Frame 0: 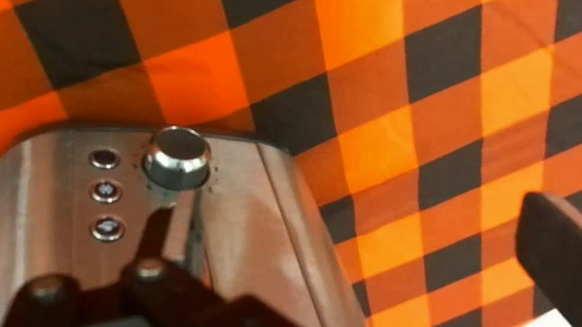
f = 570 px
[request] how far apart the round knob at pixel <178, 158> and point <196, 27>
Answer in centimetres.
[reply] 6
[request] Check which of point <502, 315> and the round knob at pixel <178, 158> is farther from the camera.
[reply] point <502, 315>
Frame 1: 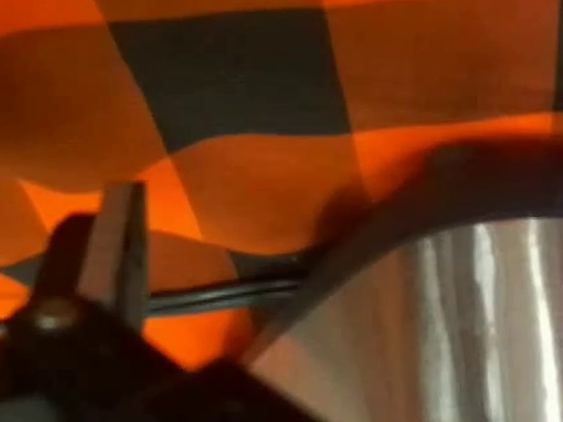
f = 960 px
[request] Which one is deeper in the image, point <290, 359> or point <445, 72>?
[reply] point <290, 359>
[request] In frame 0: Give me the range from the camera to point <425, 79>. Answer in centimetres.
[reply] 28
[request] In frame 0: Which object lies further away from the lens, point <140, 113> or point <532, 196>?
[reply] point <140, 113>
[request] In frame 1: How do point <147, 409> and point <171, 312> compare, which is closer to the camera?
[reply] point <147, 409>
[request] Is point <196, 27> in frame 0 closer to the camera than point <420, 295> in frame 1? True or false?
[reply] False.
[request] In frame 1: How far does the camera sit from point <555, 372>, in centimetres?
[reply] 18
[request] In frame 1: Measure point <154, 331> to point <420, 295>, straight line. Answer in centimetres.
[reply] 11
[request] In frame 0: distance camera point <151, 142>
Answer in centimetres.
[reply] 22
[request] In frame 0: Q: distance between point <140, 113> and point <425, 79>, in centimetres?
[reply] 14
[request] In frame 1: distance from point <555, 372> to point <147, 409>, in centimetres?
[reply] 11
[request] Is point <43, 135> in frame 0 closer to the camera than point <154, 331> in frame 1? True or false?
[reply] True.
